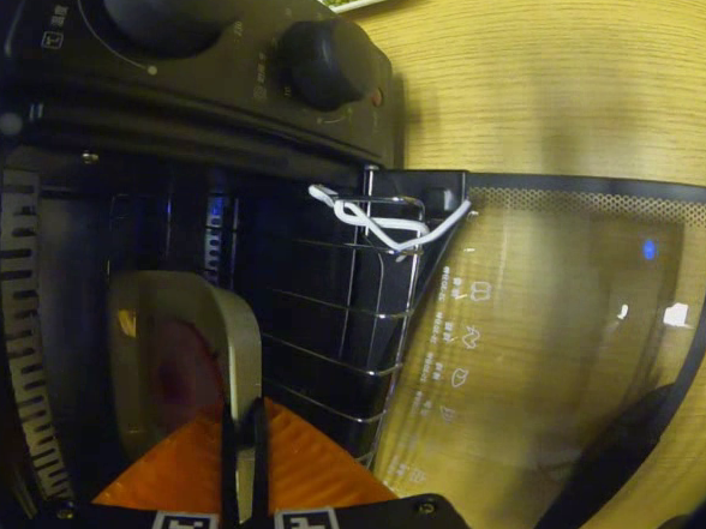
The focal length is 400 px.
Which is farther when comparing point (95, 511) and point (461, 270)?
point (461, 270)

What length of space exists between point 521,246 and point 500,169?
40 mm

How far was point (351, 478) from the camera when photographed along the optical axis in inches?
3.65

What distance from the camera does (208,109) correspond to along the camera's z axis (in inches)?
3.41

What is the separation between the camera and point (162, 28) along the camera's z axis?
0.203ft

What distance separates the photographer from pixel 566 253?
0.153 m

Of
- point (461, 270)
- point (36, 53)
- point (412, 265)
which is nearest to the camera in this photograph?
point (36, 53)

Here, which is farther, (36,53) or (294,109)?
(294,109)

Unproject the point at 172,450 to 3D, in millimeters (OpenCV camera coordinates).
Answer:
(-50, 66, 96)

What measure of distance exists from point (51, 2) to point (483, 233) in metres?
0.180

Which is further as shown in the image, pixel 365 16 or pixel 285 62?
pixel 365 16

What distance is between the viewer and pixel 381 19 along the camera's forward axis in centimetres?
18.4

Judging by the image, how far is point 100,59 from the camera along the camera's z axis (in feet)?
0.190

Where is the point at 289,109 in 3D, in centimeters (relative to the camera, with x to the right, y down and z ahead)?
(-1.7, -5.5, 11.2)

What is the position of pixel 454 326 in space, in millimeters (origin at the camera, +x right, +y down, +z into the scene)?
(51, 34, 182)

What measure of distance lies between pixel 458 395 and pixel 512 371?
32mm

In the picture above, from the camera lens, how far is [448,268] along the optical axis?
0.181 m

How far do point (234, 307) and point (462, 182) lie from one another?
0.097 metres

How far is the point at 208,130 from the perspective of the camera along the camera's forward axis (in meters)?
0.092

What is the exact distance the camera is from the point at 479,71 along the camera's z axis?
16.3cm

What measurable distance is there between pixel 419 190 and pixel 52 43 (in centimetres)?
13.0

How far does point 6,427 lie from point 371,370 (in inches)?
4.94

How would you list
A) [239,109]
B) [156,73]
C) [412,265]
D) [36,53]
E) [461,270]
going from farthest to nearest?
1. [461,270]
2. [412,265]
3. [239,109]
4. [156,73]
5. [36,53]
